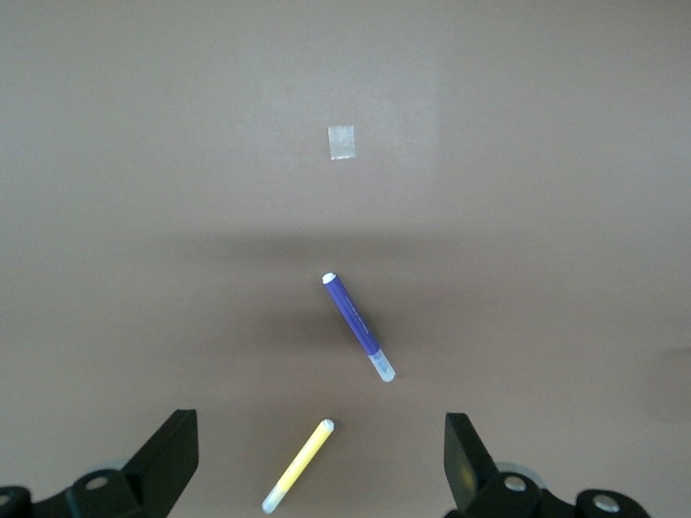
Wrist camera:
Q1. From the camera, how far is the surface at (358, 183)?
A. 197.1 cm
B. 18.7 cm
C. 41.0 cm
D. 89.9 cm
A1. C. 41.0 cm

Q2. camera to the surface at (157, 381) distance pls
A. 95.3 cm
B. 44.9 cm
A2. B. 44.9 cm

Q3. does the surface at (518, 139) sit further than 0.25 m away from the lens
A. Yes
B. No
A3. A. Yes

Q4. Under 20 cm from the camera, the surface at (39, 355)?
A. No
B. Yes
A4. A. No

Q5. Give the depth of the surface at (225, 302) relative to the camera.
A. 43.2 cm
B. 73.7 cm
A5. A. 43.2 cm

